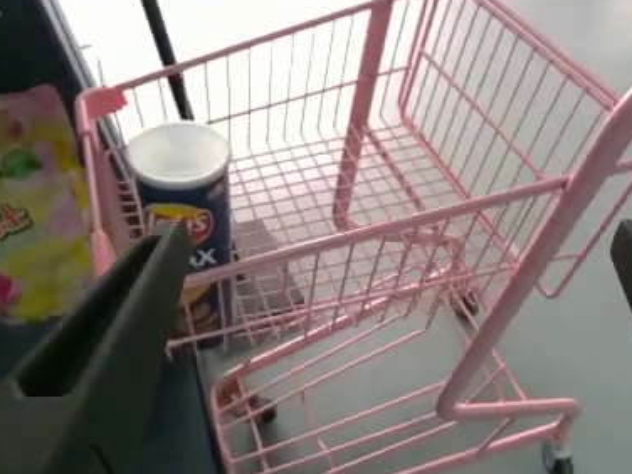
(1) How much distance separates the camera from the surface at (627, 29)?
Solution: That's 215.6 cm.
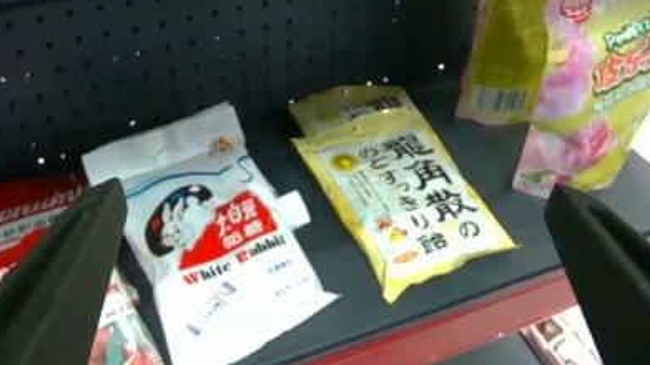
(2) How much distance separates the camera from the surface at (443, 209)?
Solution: That's 48.4 cm.
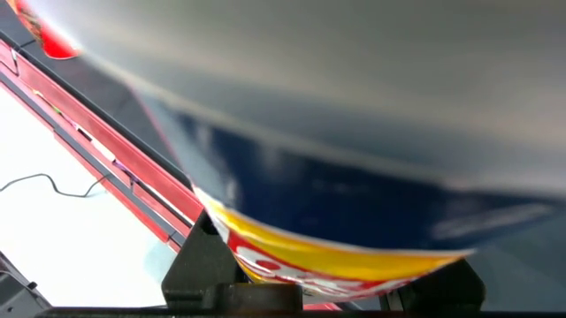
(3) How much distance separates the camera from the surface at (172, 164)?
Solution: That's 31.5 cm.
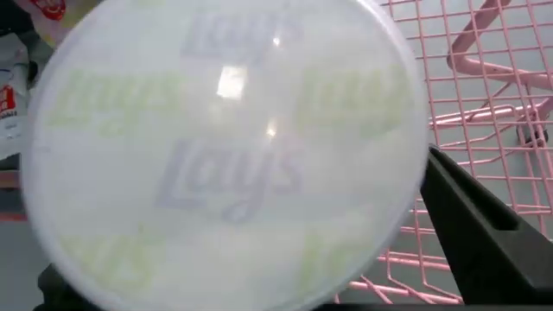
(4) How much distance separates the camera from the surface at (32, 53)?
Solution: That's 51.2 cm.
